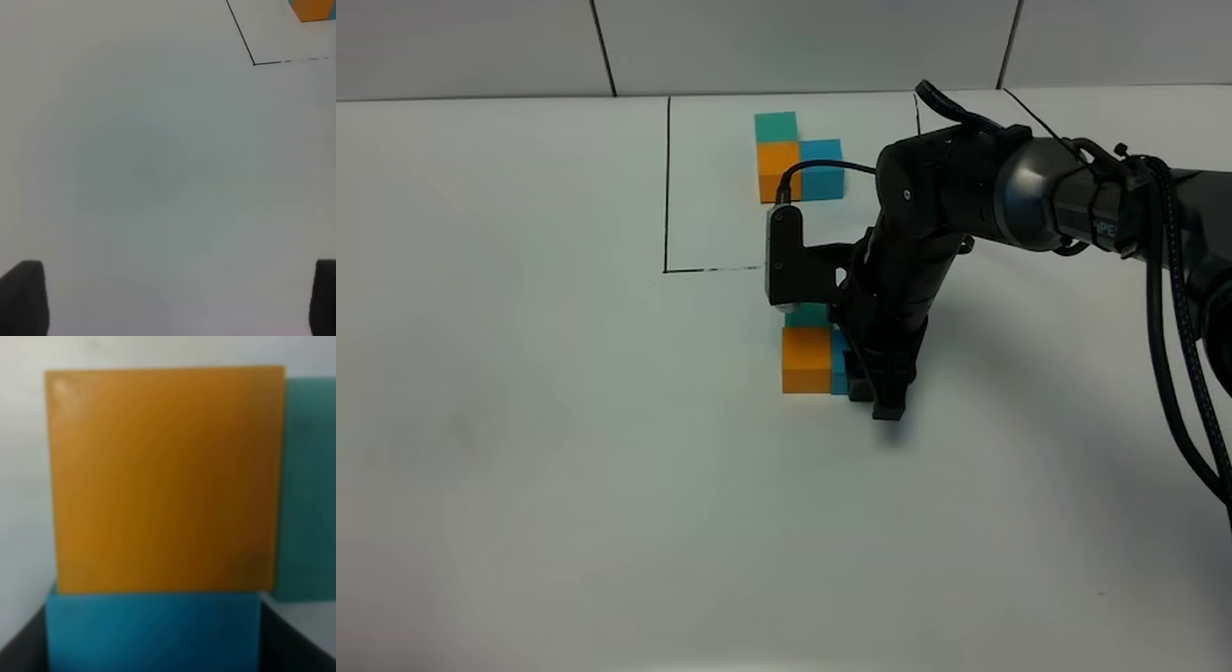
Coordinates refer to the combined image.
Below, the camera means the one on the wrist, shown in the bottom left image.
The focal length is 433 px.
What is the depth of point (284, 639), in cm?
10.5
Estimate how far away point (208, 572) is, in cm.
9.1
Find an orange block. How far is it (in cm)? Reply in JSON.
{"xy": [166, 479], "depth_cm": 8.6}
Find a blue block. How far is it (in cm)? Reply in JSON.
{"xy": [150, 625], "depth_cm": 9.3}
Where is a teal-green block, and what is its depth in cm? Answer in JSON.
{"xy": [319, 486], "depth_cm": 8.8}
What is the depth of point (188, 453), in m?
0.085
